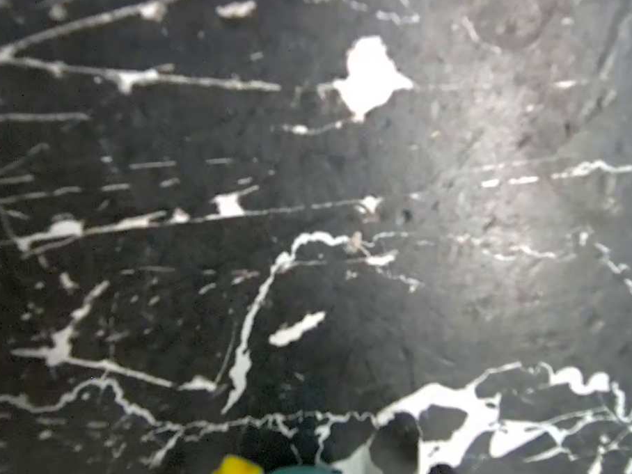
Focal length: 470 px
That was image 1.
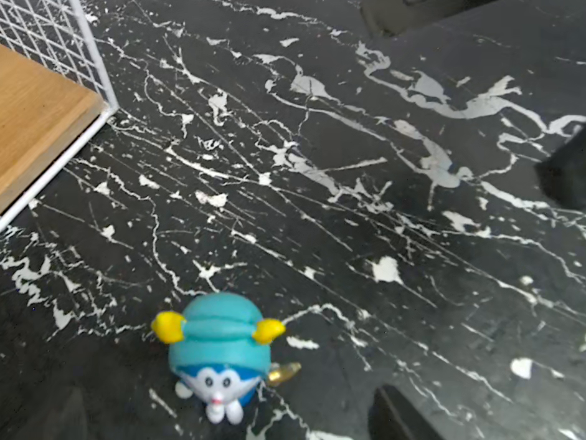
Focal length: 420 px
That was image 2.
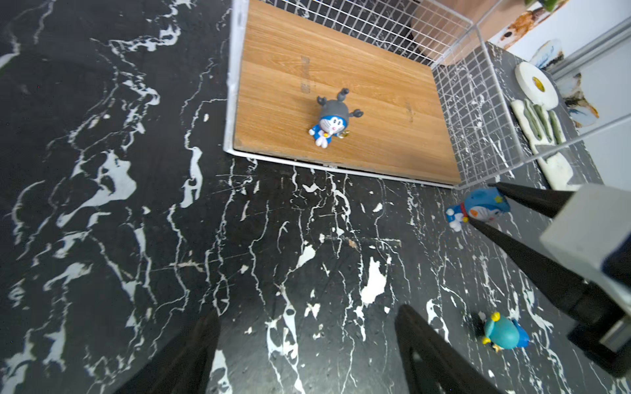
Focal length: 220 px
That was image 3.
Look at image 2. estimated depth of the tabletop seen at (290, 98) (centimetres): 21.4
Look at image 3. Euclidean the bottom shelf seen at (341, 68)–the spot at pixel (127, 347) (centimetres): 31.8
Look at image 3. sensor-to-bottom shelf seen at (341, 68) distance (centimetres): 27.9
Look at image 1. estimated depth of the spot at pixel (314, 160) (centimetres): 7.7
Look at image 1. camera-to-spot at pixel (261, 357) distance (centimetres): 8.9
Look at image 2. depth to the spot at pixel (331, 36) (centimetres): 24.0
